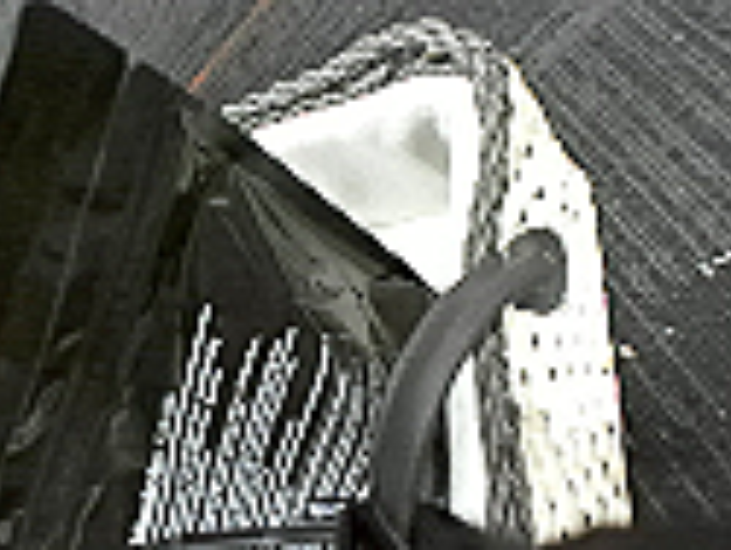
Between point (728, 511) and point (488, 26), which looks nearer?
point (728, 511)

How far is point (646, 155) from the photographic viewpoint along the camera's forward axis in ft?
0.988

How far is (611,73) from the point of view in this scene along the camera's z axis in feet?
1.039

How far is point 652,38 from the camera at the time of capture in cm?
30.9

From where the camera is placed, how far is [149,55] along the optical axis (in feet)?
1.822

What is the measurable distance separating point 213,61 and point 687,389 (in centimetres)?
47.0

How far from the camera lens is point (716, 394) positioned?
0.885ft

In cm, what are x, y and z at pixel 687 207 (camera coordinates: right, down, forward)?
(16.7, -3.5, 28.8)

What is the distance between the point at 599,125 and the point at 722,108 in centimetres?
5.6

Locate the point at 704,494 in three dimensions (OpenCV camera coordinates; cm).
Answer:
(16.4, 10.7, 26.6)

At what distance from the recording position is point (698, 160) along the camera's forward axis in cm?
28.9

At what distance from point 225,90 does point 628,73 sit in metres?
0.339

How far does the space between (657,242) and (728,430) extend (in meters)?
0.098

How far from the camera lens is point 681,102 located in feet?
0.974

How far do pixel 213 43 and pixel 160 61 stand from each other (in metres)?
0.085

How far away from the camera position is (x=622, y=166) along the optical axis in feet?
1.005

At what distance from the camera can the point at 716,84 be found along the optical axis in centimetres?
29.0

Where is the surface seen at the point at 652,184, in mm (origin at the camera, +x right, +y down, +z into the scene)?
(155, -49, 298)

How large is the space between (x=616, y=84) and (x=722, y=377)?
0.555ft
